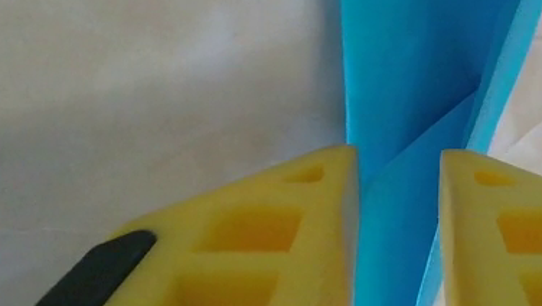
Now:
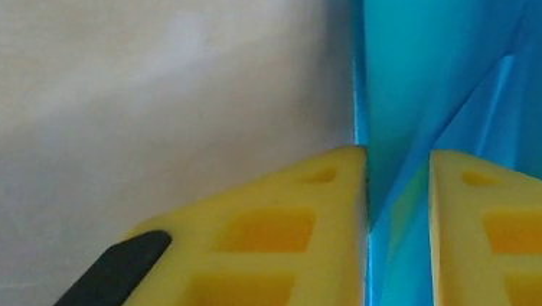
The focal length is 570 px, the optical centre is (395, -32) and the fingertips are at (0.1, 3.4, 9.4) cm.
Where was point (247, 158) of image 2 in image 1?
[265, 140]
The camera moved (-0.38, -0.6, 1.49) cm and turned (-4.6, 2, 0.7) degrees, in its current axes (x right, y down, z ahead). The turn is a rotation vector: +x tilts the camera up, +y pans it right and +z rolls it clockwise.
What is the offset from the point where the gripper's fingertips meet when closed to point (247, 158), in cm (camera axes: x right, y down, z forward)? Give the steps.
In image 1: (265, 140)
Lens distortion: small
Corrected for the turn = (265, 140) rotated by (4.6, -2, -0.7) degrees = (249, 94)
Parallax in y = 94 - 158 = -64 px
Pixels from centre = 94 - (-32) = 126 px
Depth = (focal length * move down - pixels from centre * move ahead) / parallax = (570 * (-0.6) - 126 * 1.49) / (-64) = (-342 - 187.74) / (-64) = -529.74 / (-64) = 8.3 cm
Right of the camera = (x - centre x) * depth / focal length = (247 - 395) * 8.3 / 570 = -2.2 cm
Down from the camera = (y - centre y) * depth / focal length = (158 - (-32)) * 8.3 / 570 = 2.8 cm
From the fingertips = (right, down, depth) - fingertips = (-2.2, 2.8, 8.3) - (0.1, 3.4, 9.4) = (-2.3, -0.6, -1.1) cm
Between the fingers? maybe
